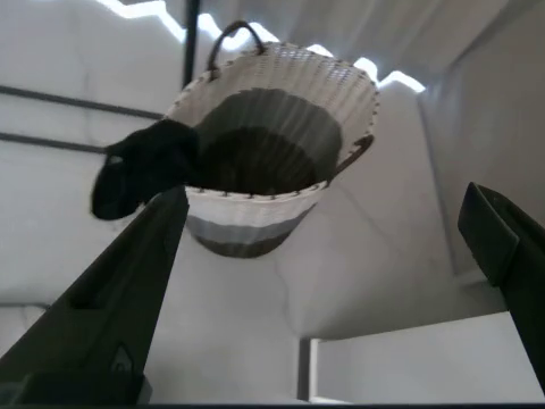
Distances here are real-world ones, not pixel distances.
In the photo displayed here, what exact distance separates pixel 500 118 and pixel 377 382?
98.9 centimetres

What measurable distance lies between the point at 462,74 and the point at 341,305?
3.265 ft

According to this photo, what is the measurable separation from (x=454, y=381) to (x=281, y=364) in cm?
57.0

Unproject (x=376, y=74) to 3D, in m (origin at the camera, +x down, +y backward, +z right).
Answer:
(-0.545, -1.509, 0.437)

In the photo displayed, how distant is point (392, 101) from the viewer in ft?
4.856

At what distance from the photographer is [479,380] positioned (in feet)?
1.519

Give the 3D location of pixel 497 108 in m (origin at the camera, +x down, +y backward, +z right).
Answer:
(-0.329, -1.197, 0.771)

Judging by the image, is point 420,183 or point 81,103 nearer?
point 81,103

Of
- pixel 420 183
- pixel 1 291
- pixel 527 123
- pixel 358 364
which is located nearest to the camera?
pixel 358 364

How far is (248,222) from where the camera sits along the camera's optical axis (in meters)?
0.738

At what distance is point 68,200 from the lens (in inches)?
39.20

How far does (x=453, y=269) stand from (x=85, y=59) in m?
1.396

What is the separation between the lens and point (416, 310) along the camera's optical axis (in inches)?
46.22

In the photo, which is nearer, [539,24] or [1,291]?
[1,291]

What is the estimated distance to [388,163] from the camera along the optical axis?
4.465 feet

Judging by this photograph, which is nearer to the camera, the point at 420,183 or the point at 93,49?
the point at 93,49

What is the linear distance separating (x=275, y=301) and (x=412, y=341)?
1.664 feet

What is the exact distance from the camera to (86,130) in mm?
1080

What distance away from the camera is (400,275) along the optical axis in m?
1.202

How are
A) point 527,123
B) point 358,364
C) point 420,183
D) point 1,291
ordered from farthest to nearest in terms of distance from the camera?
point 420,183 → point 527,123 → point 1,291 → point 358,364

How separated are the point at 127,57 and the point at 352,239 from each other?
0.930m

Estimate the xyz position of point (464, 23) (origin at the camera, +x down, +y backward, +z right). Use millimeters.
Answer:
(-654, -1268, 695)

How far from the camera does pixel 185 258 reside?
3.335 feet
